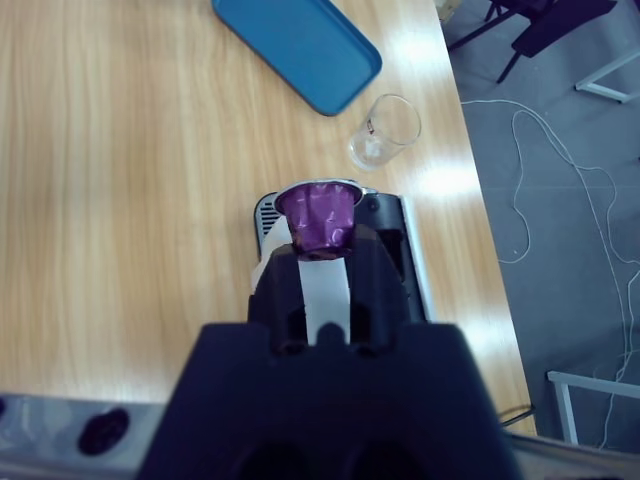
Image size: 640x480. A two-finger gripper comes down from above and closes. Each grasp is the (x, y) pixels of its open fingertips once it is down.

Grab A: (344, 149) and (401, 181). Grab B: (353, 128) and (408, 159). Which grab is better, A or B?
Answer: B

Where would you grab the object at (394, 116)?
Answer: [[362, 106], [407, 156]]

